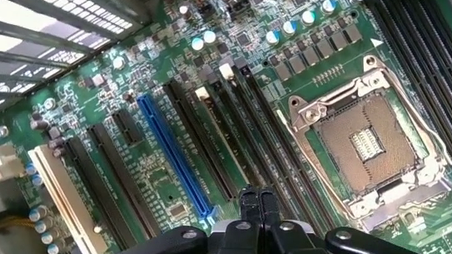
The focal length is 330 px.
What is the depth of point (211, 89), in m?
0.222
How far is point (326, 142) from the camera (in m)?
0.216
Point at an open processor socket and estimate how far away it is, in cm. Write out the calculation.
Pixel: (366, 141)
Edges: (336, 89), (407, 202)
Size in the image = sqrt((407 - 336)**2 + (202 - 89)**2) = 133 px
Real size ~ 8.4 cm
Depth = focal length * real size / size in the image = 330 * 8.4 / 133 = 20.8 cm
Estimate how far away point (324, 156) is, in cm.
21.9
